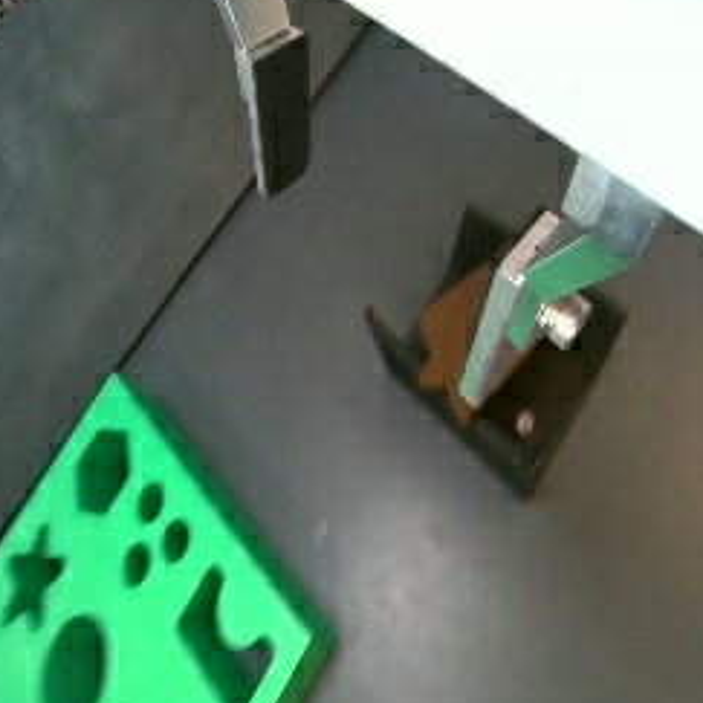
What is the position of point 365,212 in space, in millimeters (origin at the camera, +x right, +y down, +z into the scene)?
(13, -92, 403)

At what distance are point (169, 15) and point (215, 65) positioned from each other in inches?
1.89

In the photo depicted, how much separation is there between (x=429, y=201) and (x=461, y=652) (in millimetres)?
260

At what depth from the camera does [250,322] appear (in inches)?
15.79

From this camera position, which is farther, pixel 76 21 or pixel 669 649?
pixel 76 21

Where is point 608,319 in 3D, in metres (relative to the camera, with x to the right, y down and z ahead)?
(0.161, -0.015, 0.285)

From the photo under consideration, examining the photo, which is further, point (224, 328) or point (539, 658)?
point (224, 328)

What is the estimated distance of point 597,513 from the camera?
0.929 feet

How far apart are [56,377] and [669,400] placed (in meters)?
0.486

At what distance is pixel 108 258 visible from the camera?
16.04 inches

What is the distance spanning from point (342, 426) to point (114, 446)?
191 millimetres

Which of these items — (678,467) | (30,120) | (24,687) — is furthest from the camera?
(30,120)

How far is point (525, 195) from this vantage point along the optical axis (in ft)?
1.196

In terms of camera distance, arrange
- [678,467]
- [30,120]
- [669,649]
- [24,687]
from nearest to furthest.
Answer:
1. [669,649]
2. [678,467]
3. [24,687]
4. [30,120]

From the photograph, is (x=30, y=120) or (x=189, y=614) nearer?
(x=189, y=614)

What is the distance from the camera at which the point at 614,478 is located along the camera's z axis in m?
0.287

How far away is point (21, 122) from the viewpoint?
1.219 ft

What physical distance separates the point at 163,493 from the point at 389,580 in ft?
0.563

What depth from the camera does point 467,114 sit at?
1.330ft

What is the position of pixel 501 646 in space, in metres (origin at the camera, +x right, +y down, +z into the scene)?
(0.092, 0.135, 0.276)

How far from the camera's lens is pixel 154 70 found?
40.1 centimetres

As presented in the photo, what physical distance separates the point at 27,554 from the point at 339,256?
30.1 centimetres

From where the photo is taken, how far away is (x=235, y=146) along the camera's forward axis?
434 millimetres
